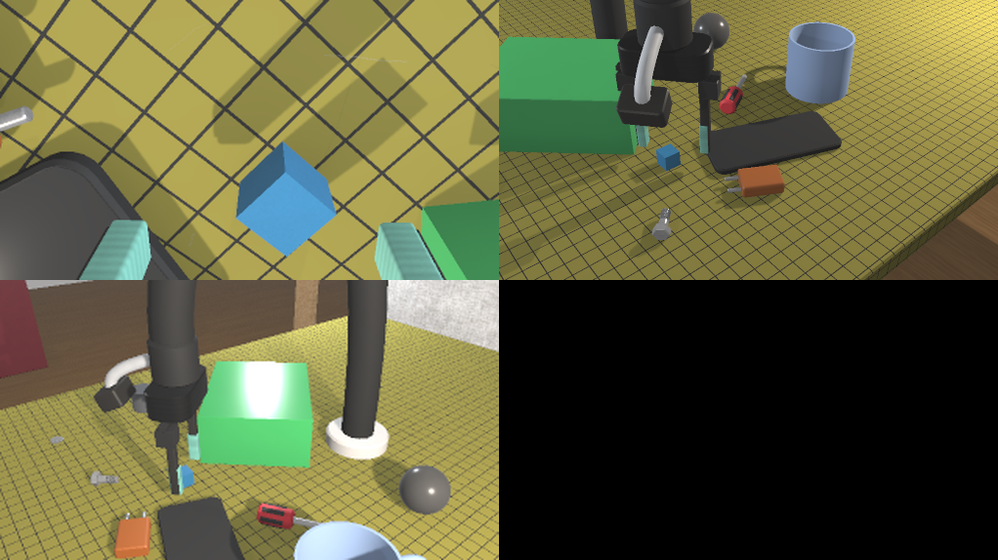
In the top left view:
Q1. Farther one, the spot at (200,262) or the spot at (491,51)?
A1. spot at (200,262)

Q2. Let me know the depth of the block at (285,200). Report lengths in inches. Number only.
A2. 4.3

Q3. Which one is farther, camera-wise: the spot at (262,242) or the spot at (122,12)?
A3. spot at (262,242)

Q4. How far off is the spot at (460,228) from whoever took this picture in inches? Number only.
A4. 4.7

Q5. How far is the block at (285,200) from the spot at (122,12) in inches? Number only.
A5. 2.6

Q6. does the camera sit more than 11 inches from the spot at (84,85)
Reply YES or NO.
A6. NO

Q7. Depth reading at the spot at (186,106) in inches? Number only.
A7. 4.8

